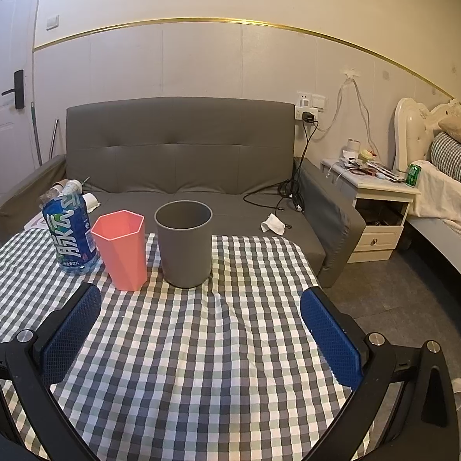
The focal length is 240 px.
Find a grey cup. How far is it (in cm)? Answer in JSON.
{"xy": [185, 243], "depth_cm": 27.3}
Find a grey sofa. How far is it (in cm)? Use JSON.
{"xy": [178, 157], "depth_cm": 107.9}
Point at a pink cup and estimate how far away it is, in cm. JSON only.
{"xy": [122, 249], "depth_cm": 26.7}
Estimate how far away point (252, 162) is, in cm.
107.5
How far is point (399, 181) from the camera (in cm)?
92.3
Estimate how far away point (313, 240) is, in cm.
79.1
